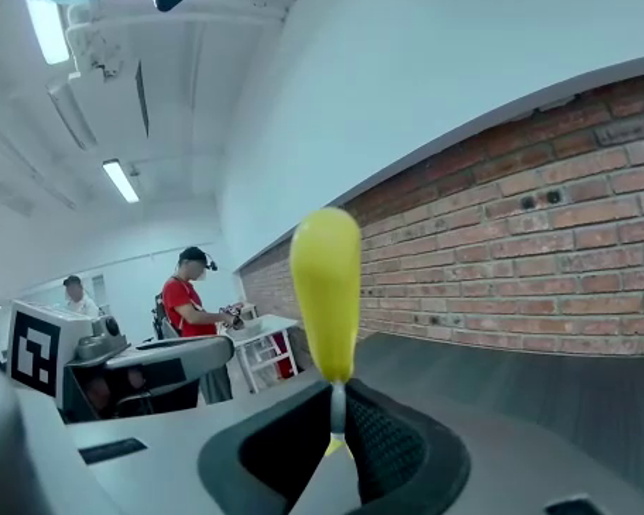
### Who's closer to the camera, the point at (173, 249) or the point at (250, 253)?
the point at (250, 253)

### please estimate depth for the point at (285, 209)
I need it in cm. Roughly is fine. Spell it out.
one hundred thirty-six centimetres

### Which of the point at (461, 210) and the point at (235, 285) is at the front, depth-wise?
the point at (461, 210)

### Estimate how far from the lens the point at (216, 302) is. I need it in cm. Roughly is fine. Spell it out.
three hundred seventy-one centimetres

